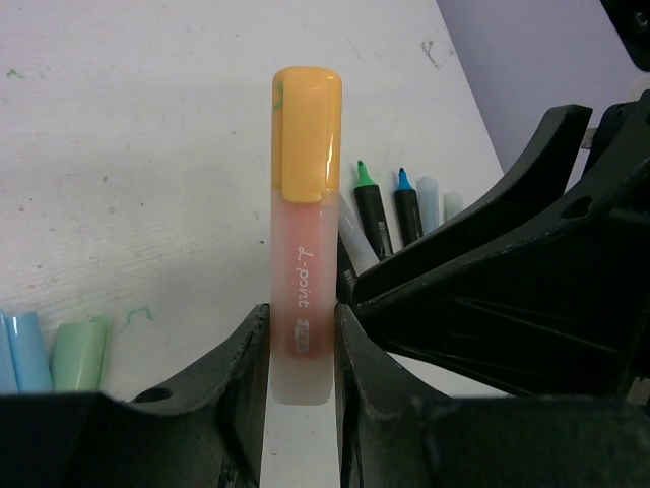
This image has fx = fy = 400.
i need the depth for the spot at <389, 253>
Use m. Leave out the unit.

0.360

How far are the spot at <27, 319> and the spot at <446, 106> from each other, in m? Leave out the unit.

0.514

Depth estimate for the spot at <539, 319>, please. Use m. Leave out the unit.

0.123

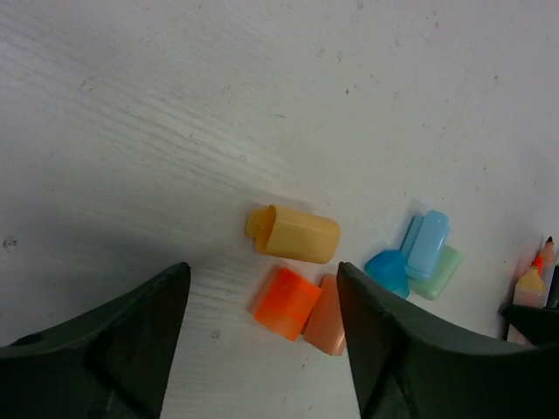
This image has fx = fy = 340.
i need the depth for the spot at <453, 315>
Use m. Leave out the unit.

0.288

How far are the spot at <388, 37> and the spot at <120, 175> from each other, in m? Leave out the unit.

0.162

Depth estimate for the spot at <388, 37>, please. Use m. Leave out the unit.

0.194

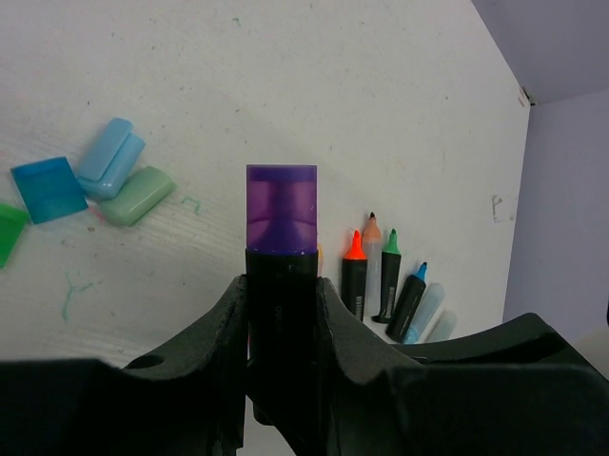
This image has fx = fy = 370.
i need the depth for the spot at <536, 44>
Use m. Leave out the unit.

0.623

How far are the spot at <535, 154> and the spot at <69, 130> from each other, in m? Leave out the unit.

0.778

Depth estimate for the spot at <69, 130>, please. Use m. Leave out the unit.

0.208

